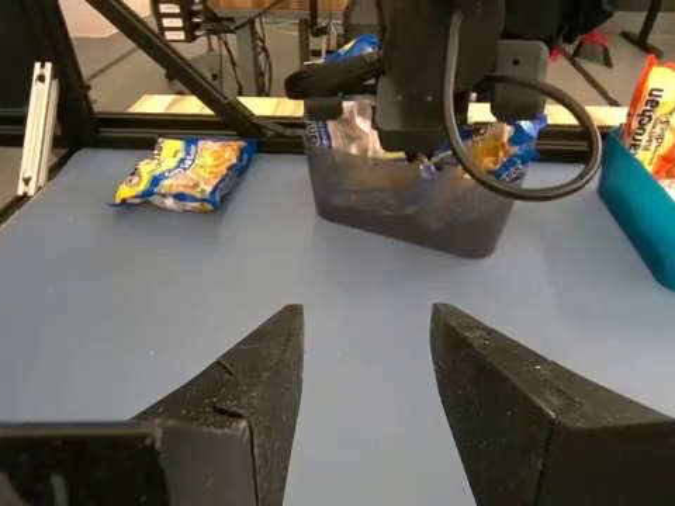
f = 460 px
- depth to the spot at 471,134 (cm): 38.9
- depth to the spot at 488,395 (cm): 7.9
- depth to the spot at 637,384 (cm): 30.5
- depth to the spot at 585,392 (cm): 6.6
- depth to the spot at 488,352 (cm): 8.1
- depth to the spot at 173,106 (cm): 64.8
